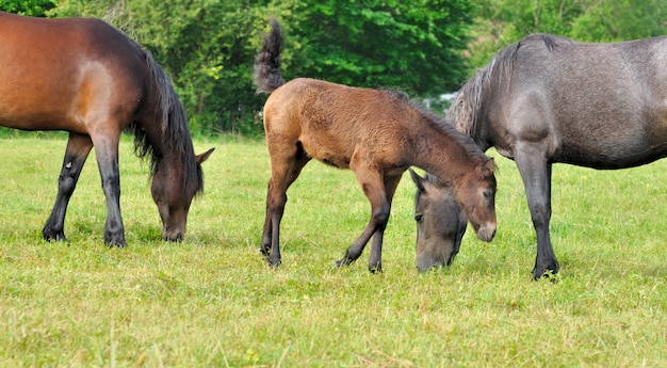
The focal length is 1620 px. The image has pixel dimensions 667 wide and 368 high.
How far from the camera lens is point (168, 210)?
18156mm

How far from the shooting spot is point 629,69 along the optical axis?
1487 centimetres

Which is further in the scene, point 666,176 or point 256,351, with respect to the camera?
point 666,176

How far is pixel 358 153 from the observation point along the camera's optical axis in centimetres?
1470

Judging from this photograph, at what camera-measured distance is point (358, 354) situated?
8992mm

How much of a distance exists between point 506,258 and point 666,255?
193 cm

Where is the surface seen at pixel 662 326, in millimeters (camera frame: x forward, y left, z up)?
(11141, -2266, -984)

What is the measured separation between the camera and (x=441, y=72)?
7944 cm

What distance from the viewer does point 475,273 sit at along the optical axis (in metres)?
14.8

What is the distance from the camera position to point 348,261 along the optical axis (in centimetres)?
1475

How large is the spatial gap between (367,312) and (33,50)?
20.0 ft

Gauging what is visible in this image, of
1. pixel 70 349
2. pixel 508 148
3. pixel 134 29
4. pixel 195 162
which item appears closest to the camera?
pixel 70 349

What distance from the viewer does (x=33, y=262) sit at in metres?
13.6

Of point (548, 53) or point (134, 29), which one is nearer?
point (548, 53)

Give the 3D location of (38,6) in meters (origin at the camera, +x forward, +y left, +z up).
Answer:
(60.91, 11.11, 6.67)

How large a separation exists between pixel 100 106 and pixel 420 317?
6.06 m

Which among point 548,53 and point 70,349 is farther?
point 548,53

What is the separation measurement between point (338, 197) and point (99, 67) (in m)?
9.80

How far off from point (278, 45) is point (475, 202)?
2.92 metres

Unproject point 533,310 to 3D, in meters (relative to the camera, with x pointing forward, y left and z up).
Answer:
(11.91, -1.47, -0.93)

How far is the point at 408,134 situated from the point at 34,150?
22103 millimetres

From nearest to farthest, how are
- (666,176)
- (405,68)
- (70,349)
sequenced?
1. (70,349)
2. (666,176)
3. (405,68)

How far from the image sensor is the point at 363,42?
2945 inches
